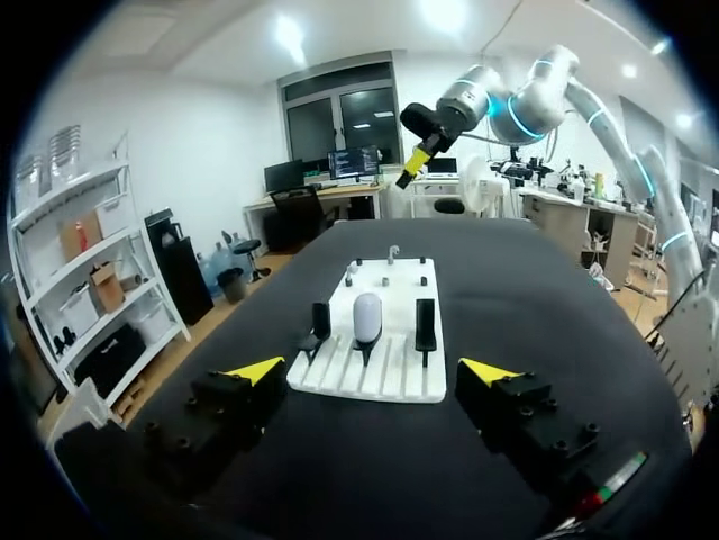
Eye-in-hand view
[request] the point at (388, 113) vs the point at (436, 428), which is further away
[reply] The more distant is the point at (388, 113).
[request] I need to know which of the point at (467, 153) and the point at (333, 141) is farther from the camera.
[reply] The point at (333, 141) is farther.
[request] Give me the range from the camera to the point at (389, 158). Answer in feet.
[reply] Its depth is about 9.1 feet.
